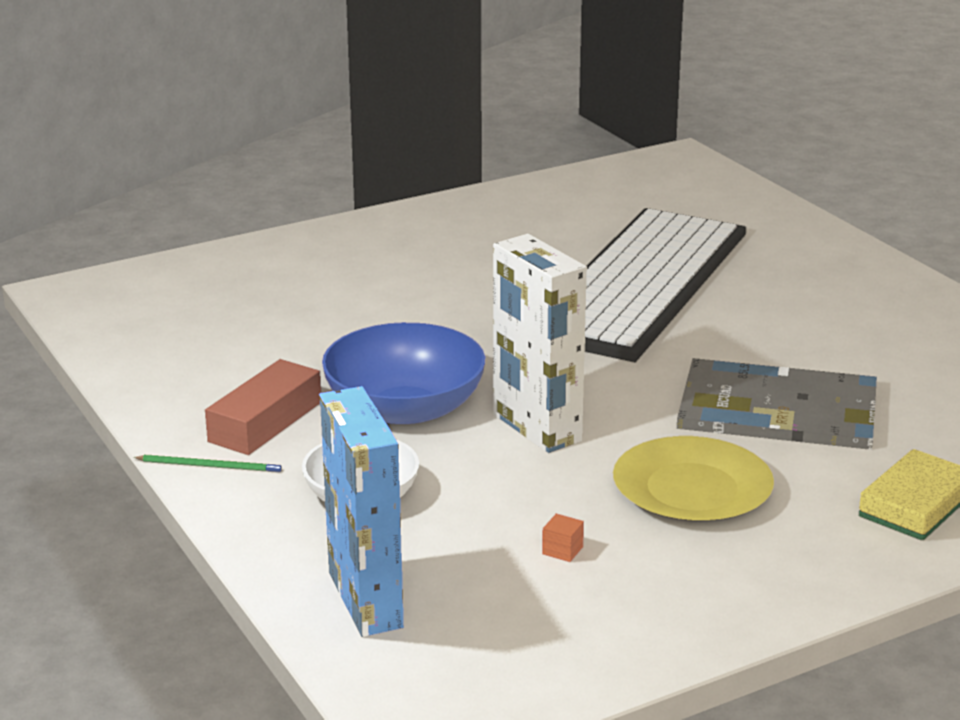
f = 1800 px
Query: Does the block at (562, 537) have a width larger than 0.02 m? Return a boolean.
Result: True
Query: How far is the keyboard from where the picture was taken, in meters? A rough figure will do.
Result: 2.0 m
